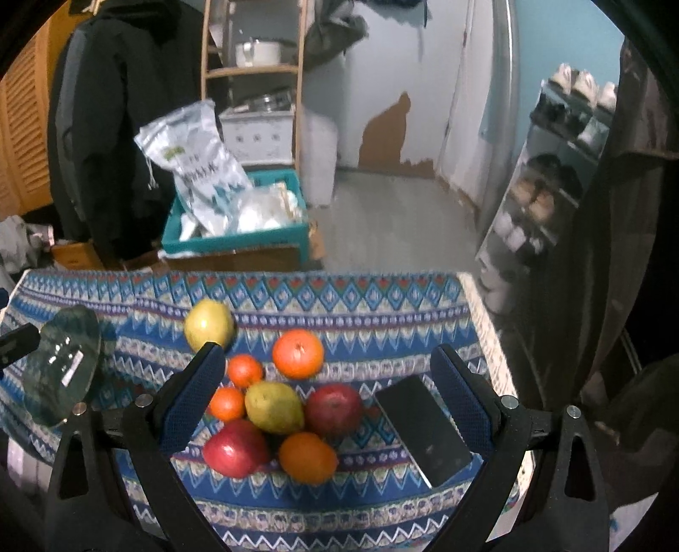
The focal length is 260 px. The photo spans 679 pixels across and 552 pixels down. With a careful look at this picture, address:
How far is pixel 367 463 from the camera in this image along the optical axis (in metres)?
0.25

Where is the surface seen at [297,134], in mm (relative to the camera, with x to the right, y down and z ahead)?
(-92, -413, 690)

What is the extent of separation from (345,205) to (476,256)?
0.71m

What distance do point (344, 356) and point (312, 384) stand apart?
0.06 meters

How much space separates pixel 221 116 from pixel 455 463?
902mm

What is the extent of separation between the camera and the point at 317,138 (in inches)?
39.79

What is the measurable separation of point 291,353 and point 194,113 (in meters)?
0.60

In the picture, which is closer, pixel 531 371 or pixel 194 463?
pixel 194 463

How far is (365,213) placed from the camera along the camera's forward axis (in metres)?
1.28

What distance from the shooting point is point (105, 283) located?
0.39 meters

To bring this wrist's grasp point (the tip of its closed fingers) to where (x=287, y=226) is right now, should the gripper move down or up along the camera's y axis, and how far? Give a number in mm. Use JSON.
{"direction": "up", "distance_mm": 144}

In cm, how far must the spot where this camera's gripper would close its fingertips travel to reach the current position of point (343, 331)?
26.2

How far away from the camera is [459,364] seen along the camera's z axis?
88 mm

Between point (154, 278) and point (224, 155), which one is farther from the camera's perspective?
point (224, 155)

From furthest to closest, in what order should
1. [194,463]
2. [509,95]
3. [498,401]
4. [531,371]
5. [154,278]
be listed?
[509,95] → [531,371] → [154,278] → [194,463] → [498,401]

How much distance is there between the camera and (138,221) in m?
0.65

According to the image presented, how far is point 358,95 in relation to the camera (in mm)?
1266

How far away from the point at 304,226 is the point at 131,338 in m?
0.41

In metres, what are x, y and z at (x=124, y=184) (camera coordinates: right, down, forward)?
(-0.572, -0.254, 0.539)

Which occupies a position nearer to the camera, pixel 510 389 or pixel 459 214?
pixel 510 389

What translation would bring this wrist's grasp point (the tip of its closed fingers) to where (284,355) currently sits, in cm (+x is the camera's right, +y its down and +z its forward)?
(-5.5, 6.2, 17.9)

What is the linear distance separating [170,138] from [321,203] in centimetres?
87.4

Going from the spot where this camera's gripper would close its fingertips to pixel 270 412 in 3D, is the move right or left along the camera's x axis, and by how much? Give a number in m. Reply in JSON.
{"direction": "left", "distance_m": 0.062}

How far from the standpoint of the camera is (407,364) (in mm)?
351

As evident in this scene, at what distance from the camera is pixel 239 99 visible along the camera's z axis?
720 mm

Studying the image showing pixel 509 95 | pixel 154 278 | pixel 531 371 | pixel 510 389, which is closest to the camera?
pixel 510 389

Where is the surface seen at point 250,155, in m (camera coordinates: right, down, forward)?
(-0.236, -0.358, 0.707)
